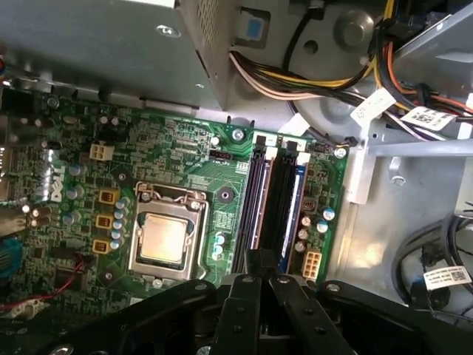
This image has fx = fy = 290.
How wide do my fingers need to spread to hold the processor socket @ 171,214 (inches)?
2.0 in or so.
Estimate the real-world distance between the motherboard @ 134,201 and the processor socket @ 171,214. Measure in inches.
That's roughly 1.1 in.
